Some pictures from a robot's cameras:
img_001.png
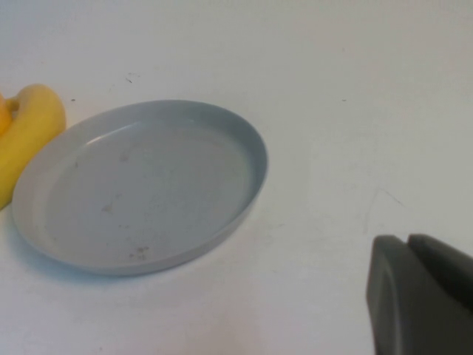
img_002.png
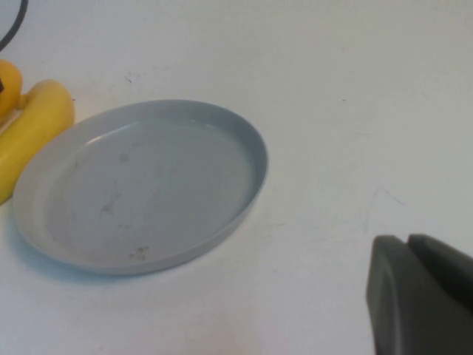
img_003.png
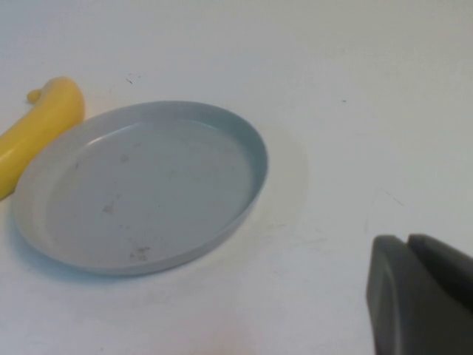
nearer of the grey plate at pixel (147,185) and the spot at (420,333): The spot at (420,333).
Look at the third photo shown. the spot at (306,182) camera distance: 33.3 cm.
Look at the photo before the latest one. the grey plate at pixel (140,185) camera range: 34.3 cm.
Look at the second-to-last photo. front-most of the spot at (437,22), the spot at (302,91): The spot at (302,91).
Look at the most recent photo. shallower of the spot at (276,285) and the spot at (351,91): The spot at (276,285).
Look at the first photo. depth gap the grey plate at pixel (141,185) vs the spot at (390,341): 24.3 cm.
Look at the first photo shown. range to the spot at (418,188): 32.0 cm.
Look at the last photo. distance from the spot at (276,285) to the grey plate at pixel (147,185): 13.2 cm.
